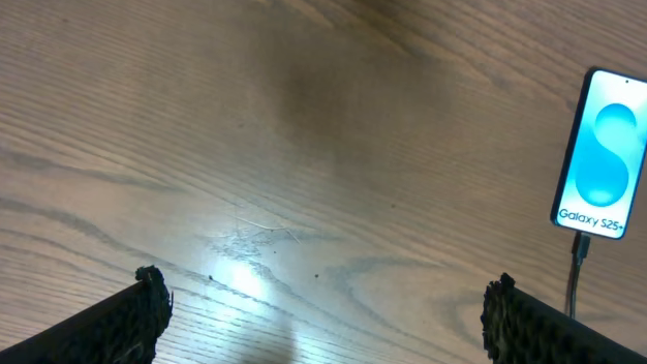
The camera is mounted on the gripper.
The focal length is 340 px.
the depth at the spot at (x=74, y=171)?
I'd say 11.3 in.

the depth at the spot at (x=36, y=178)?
I'd say 11.2 in.

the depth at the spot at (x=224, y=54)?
I'd say 11.7 in.

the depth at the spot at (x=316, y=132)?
I'd say 12.1 in.

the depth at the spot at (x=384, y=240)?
I'd say 12.4 in.

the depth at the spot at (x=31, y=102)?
I'd say 11.2 in.

